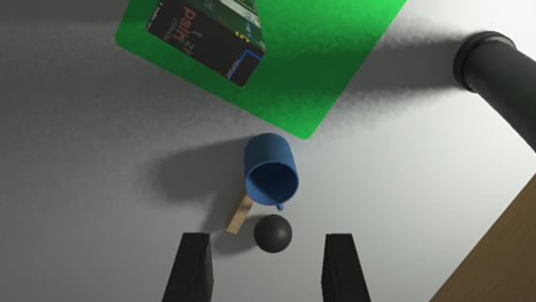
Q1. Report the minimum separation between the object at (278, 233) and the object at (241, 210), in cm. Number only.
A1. 2.4

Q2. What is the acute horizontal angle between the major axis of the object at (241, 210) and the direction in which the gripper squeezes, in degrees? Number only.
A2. 64

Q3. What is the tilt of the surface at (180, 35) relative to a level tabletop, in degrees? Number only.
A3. 0

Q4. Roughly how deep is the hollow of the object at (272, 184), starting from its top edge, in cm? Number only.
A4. 8.3

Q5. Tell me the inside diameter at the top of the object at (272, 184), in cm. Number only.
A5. 7.5

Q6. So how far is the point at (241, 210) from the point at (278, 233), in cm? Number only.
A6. 7.2

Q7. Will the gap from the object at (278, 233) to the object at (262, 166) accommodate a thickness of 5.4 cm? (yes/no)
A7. No.

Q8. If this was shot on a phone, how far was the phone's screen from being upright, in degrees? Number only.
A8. 60

